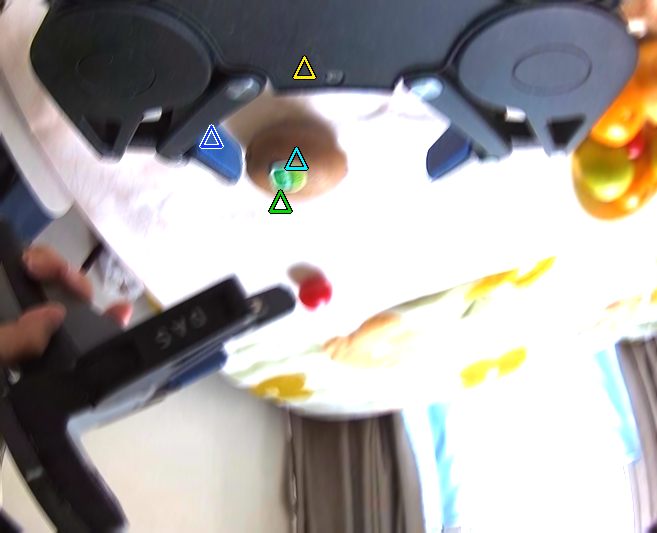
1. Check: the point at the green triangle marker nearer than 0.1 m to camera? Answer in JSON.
{"answer": false}
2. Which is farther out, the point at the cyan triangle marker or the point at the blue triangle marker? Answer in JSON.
{"answer": "point at the cyan triangle marker"}
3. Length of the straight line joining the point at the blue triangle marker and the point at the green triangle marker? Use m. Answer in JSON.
{"answer_m": 0.122}
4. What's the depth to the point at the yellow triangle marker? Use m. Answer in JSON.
{"answer_m": 0.054}
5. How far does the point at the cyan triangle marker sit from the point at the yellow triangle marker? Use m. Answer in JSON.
{"answer_m": 0.119}
